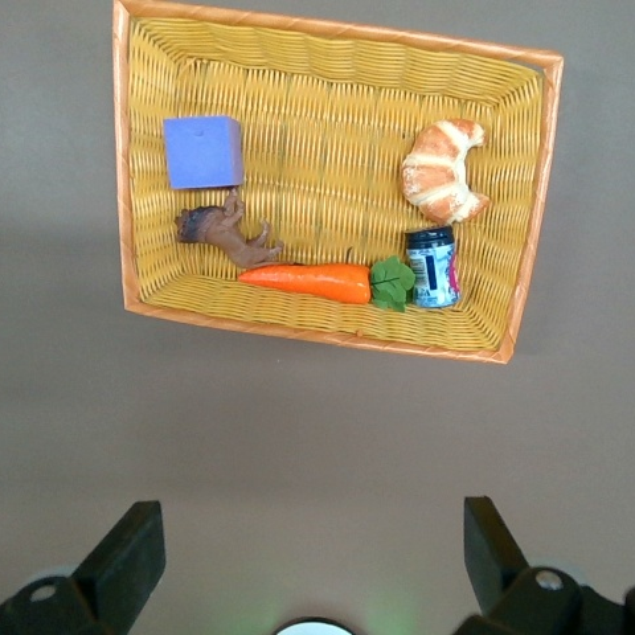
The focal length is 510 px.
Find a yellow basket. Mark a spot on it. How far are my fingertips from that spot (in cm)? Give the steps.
Where the fingertips would meet: pixel (315, 506), depth ~ 16.4 cm
Yellow basket: pixel (334, 99), depth ~ 51.0 cm
Forward = object depth - fingertip depth = 51.0 - 16.4 = 34.6 cm
Right of the fingertips ~ -0.5 cm
Down from the fingertips ~ -27.9 cm
Straight-line distance = sqrt(forward**2 + right**2 + down**2) = sqrt(34.6**2 + (-0.5)**2 + (-27.9)**2) = 44.5 cm
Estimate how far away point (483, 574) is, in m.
0.128
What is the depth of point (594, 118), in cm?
50.3
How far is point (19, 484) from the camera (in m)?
0.633
